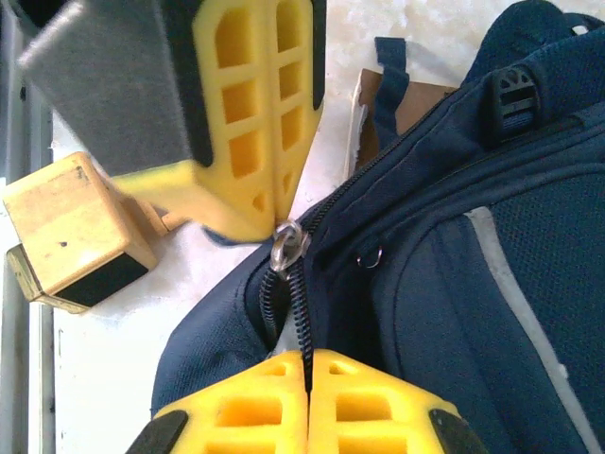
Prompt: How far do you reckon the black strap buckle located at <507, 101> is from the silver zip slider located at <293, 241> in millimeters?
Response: 100 mm

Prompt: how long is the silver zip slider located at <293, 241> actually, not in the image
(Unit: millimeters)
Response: 14 mm

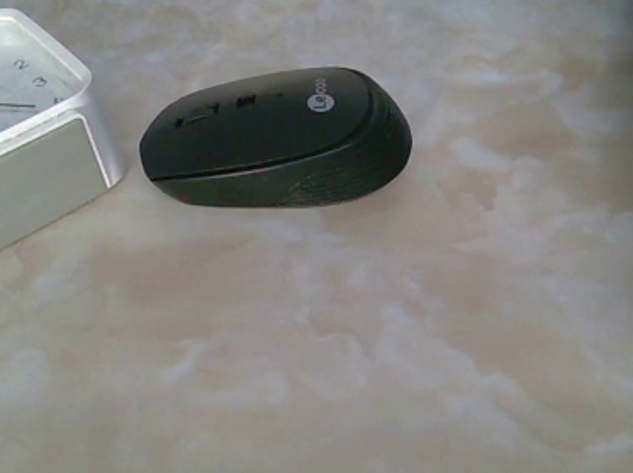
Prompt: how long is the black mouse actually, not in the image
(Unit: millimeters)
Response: 93 mm

